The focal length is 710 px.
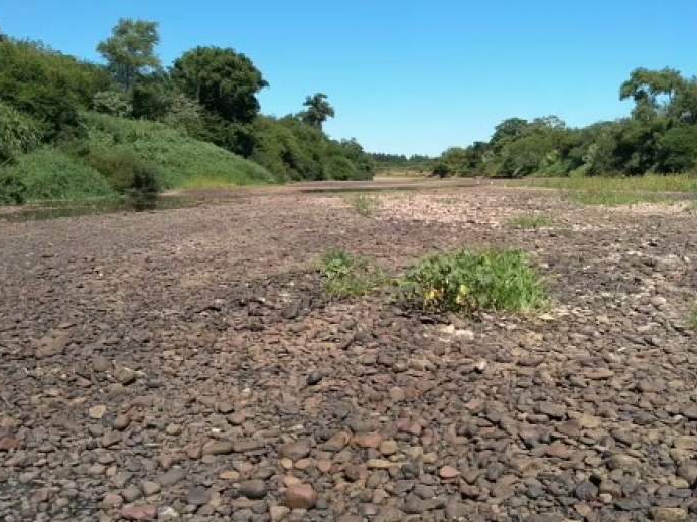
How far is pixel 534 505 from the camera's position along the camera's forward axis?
12.0ft

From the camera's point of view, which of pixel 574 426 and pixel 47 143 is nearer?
pixel 574 426

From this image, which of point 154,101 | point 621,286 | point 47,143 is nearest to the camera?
point 621,286

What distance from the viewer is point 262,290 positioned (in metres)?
8.01

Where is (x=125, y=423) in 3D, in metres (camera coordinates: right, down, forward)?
(-1.50, 1.10, 4.77)

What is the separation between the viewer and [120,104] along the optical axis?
2162 inches

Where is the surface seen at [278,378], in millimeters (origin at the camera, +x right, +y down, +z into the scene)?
(-535, 902, 5420)

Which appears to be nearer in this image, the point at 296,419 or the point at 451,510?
the point at 451,510

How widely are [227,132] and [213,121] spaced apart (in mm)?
1761

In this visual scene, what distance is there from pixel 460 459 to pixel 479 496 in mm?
404

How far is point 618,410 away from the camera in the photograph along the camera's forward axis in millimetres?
4639

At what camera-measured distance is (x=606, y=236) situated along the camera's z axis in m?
12.2

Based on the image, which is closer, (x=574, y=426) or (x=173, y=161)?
(x=574, y=426)

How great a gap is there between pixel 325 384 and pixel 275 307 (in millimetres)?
2116

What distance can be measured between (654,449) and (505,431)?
0.86m

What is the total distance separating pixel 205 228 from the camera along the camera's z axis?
14.9 m

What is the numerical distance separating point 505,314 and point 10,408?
4187 millimetres

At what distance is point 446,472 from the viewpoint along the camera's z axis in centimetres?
400

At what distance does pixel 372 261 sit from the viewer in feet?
31.6

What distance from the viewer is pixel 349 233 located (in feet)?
43.0

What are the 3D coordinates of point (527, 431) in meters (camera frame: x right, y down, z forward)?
(1.10, 1.06, 4.37)

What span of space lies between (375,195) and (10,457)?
996 inches

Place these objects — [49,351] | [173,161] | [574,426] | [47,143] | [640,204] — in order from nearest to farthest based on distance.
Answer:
[574,426]
[49,351]
[640,204]
[47,143]
[173,161]
